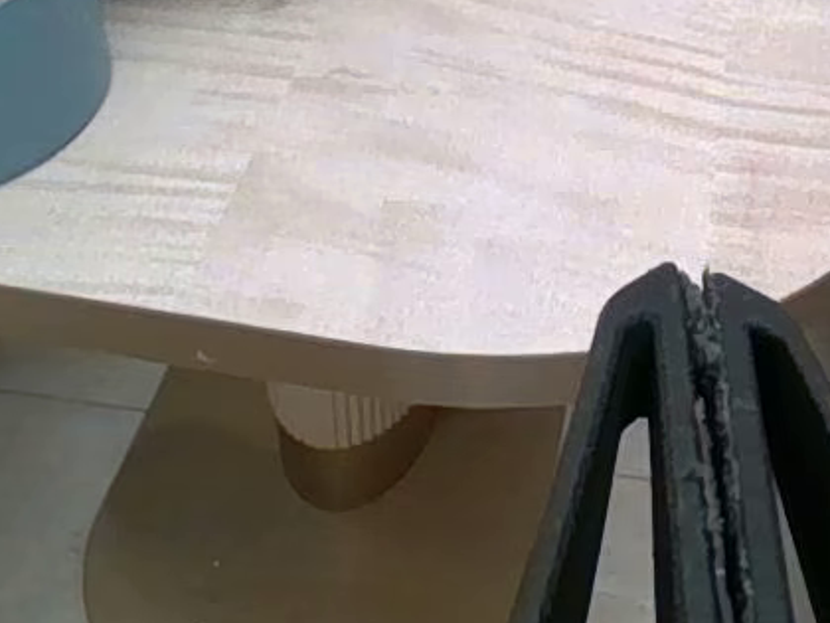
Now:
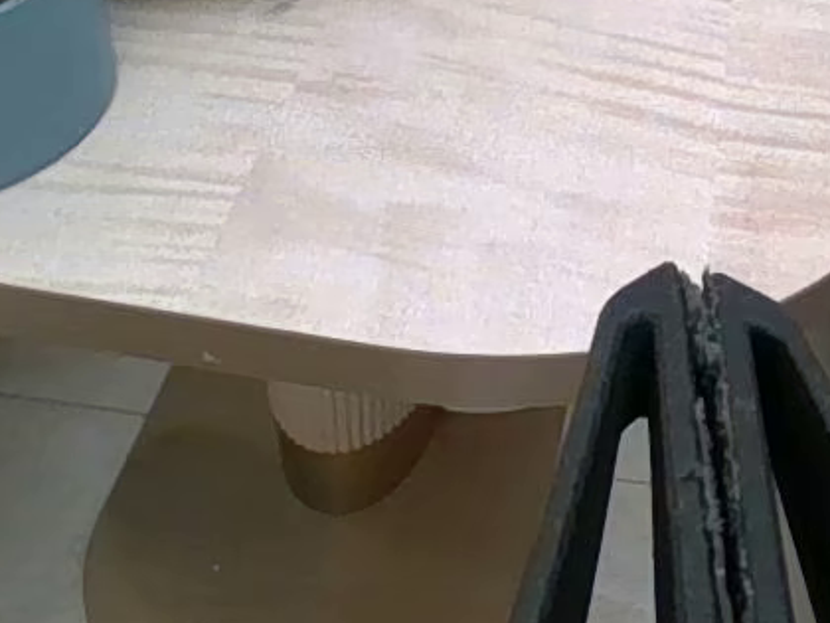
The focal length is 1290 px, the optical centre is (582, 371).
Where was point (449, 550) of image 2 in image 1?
[449, 547]
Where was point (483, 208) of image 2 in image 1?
[480, 206]
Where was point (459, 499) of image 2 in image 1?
[459, 495]
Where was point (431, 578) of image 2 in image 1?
[431, 575]
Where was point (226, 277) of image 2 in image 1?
[220, 277]
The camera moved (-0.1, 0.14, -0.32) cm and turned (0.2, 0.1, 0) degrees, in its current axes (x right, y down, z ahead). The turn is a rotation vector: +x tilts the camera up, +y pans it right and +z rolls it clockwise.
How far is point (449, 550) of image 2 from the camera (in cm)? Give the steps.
Same point in image 1: (449, 547)
Lens distortion: small
Corrected for the turn = (449, 547) rotated by (-0.2, -0.1, 0) degrees = (447, 552)
Disparity in x = 447 − 449 = -2 px, too small to triangulate
Depth ≈ 110.5 cm
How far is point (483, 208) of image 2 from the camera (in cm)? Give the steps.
Same point in image 1: (480, 206)
Lens distortion: small
Corrected for the turn = (480, 206) rotated by (-0.2, -0.1, 0) degrees = (478, 211)
Disparity in x = 478 − 483 = -5 px, too small to triangulate
Depth ≈ 36.2 cm
